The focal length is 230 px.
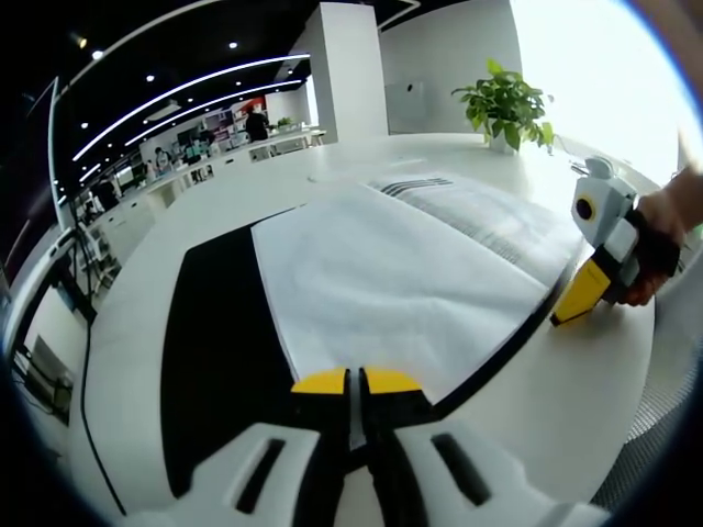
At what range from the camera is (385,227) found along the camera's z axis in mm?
238

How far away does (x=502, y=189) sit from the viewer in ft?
1.09

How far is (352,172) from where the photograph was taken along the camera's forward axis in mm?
467

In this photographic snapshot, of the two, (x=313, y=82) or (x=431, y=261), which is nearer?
(x=431, y=261)

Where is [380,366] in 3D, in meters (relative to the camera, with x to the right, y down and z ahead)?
(0.015, 0.059, 0.122)

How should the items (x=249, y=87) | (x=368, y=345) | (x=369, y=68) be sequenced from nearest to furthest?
(x=368, y=345) < (x=369, y=68) < (x=249, y=87)

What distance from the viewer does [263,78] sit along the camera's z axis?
4.43 m

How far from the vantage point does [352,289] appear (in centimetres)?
17.5

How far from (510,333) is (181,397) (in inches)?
8.89

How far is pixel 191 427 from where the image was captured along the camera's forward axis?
9.0 centimetres

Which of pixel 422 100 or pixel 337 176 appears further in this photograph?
pixel 422 100

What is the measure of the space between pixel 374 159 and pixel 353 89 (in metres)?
2.48

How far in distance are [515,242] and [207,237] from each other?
0.41 m

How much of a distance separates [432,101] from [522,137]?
2.50 meters

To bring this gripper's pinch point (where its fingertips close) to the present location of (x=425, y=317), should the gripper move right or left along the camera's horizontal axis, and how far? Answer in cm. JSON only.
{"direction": "right", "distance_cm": 4.3}

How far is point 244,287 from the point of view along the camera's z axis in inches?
7.76

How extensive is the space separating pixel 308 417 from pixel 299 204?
32.5 cm

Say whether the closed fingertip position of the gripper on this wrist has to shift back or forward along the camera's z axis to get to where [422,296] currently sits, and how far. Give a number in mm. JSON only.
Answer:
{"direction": "forward", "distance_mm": 41}

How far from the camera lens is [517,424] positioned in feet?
0.25

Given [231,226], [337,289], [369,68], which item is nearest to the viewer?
[337,289]

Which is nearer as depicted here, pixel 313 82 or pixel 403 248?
pixel 403 248

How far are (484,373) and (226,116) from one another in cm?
540.0

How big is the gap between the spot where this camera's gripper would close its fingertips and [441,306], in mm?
70

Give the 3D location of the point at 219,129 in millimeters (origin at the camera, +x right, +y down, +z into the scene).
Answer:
(-2782, -2763, 3572)

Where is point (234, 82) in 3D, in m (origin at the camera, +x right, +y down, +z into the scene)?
(-3.133, -4.719, 4.043)

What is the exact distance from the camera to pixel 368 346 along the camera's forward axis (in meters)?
0.13

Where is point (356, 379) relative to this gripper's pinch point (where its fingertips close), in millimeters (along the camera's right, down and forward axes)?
(-2, 6, 1)
